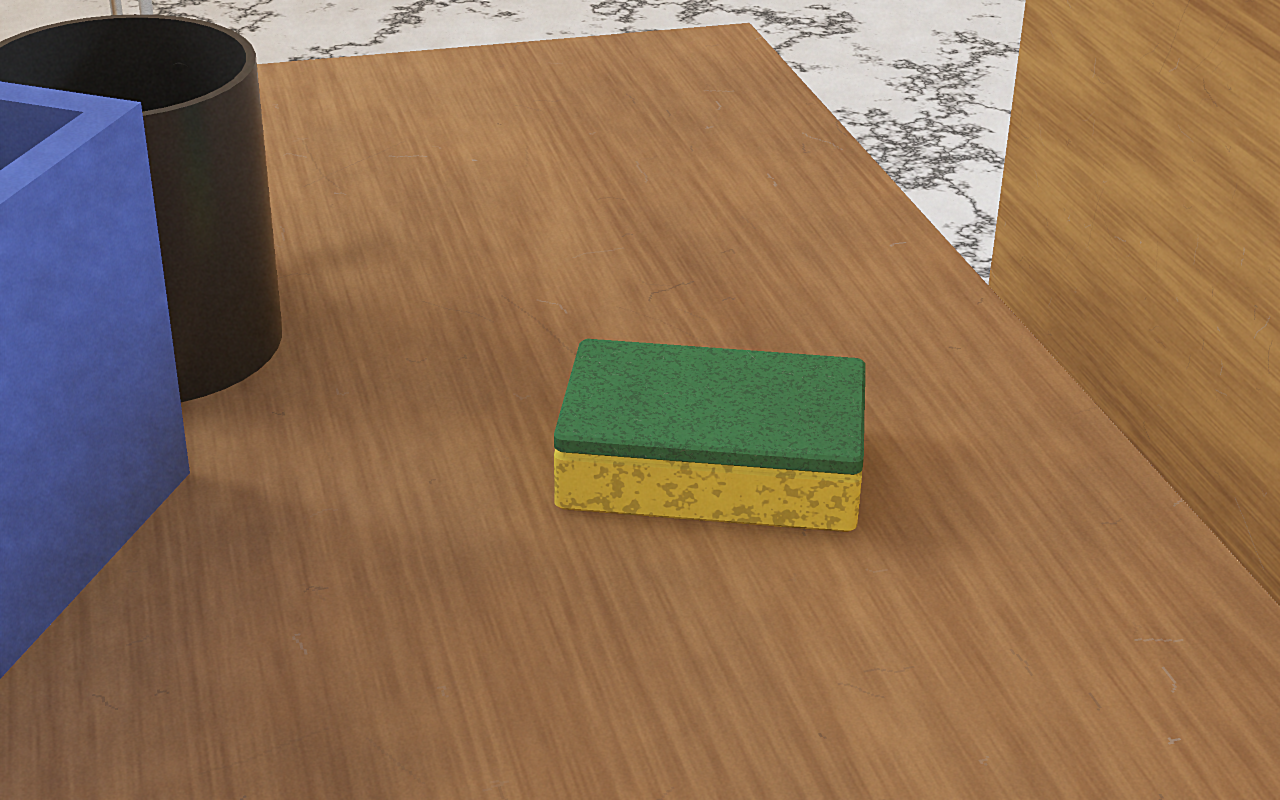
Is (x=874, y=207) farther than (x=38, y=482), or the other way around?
(x=874, y=207)

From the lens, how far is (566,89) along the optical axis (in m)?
0.82

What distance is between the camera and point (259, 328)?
0.61 metres

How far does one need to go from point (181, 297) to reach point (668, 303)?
17.2 centimetres

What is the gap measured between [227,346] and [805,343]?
19.2cm

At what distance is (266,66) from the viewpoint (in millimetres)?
840

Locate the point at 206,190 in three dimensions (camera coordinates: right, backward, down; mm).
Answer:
(-132, -570, -64)

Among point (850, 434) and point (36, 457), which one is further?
point (850, 434)

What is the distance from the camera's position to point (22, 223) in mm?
458

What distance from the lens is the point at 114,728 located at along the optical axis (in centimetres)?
46.8

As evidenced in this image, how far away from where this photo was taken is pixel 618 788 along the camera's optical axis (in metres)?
0.45

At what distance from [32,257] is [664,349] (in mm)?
197

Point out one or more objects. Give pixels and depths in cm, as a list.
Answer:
- sponge (712,435): 53.8 cm

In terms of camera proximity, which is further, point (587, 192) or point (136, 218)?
point (587, 192)

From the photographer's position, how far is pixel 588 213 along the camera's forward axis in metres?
0.72

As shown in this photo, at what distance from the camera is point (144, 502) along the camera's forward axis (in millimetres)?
541

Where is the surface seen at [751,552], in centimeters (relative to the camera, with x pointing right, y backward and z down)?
(3.2, -53.6, 4.4)

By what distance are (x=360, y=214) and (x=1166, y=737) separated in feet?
1.23
